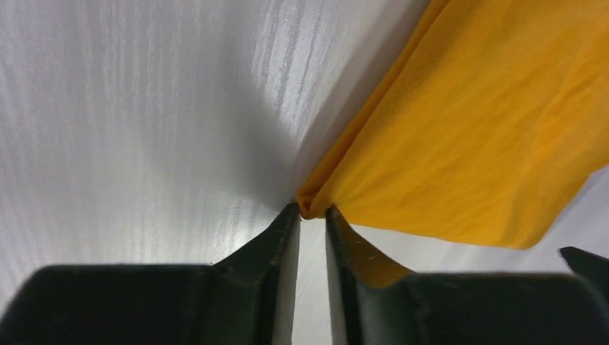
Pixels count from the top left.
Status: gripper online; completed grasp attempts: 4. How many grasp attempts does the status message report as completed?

The status message reports 4 completed grasp attempts.

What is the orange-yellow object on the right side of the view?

A folded piece of cloth.

Where along the depth axis is the orange-yellow cloth seen at [467, 129], counting from the camera, in m? Just the number.

0.157

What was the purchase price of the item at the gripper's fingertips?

The photo cannot show that.

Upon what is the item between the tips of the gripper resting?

A pale, streaked surface.

Report the depth value at pixel [274, 216]. Answer in m. Just the number.

0.149

